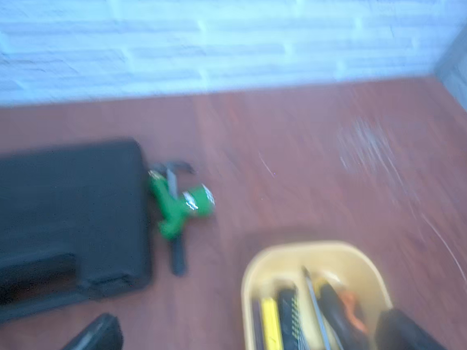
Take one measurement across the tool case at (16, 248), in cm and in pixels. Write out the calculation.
Real span ≈ 18.8 cm
Edges: (1, 157), (27, 315)
Apparent span = √((27 − 1)² + (315 − 157)²) = 160 px
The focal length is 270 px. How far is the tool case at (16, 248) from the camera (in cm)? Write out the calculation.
Depth = focal length × real span / apparent span = 270 × 18.8 / 160 = 31.7 cm
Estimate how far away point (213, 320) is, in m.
0.335
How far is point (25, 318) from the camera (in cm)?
31.4
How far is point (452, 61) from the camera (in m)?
0.661
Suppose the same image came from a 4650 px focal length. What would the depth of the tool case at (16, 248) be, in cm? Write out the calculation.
Depth = focal length × real span / apparent span = 4650 × 18.8 / 160 = 546.4 cm
